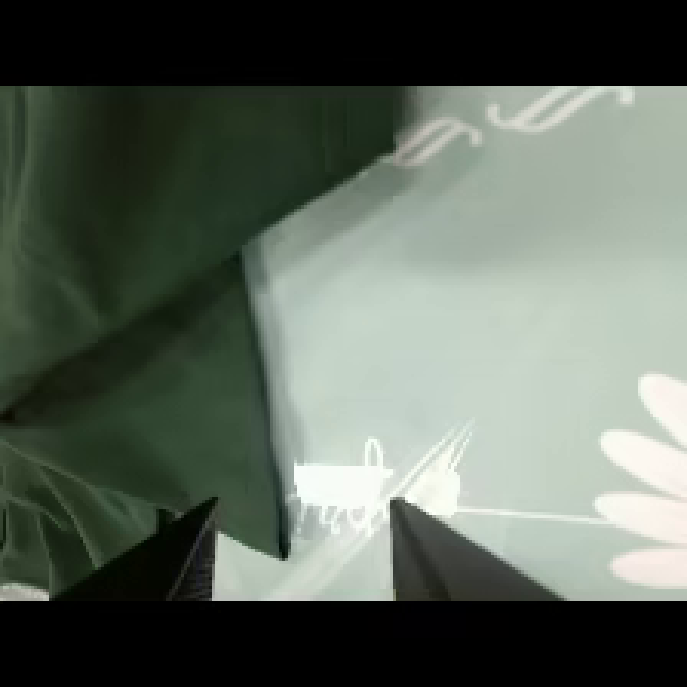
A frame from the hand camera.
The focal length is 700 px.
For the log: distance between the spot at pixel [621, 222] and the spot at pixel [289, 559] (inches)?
I'd say 8.4 in.
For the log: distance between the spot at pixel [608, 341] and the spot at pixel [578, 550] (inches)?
I'd say 3.0 in.
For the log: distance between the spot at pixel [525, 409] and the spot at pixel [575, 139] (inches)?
I'd say 3.2 in.
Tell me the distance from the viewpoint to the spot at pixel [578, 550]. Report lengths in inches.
Around 9.0 in.
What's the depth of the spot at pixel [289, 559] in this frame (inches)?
Estimated at 12.8 in.
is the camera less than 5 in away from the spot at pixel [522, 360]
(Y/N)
N
